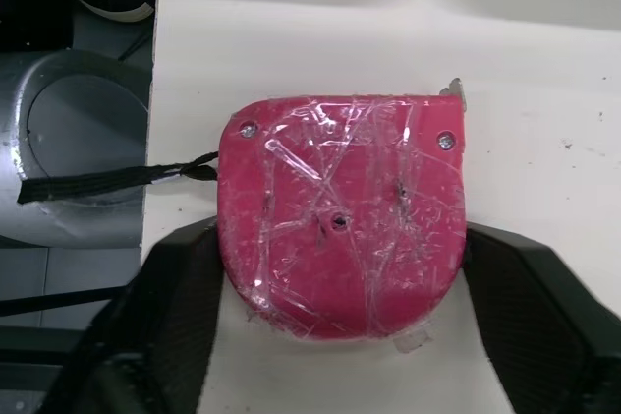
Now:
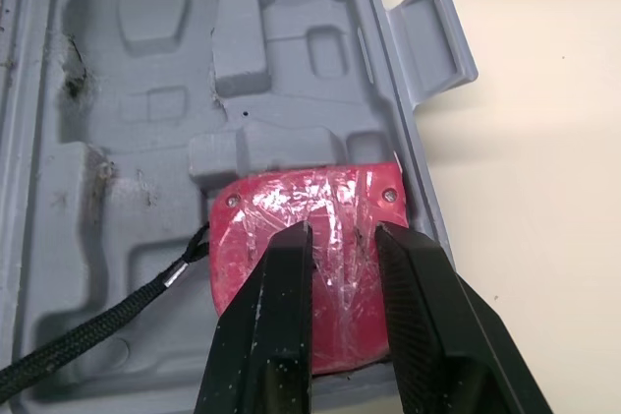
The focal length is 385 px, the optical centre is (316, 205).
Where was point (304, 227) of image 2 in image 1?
on the gripper
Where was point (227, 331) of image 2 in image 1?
on the gripper
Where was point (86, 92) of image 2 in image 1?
out of view
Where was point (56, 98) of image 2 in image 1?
out of view
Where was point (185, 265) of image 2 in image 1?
moved
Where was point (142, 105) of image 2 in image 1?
out of view
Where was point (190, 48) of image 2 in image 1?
out of view
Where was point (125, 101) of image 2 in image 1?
out of view
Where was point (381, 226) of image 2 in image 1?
on the gripper
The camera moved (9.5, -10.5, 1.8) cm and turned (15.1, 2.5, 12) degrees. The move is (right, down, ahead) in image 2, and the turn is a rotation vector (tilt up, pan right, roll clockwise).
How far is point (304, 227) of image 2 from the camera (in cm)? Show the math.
Same point in image 1: it moves with the camera, so can't triangulate
Depth by eye ≈ 9.7 cm
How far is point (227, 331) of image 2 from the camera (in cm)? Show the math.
Same point in image 1: it moves with the camera, so can't triangulate
Depth by eye ≈ 6.4 cm
